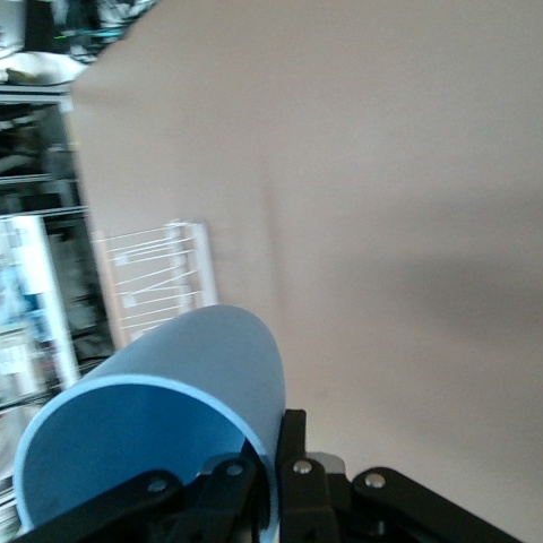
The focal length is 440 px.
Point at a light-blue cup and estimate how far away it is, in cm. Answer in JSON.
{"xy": [155, 424], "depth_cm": 18.5}
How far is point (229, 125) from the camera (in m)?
0.726
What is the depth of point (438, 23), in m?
0.418
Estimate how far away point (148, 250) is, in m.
1.070
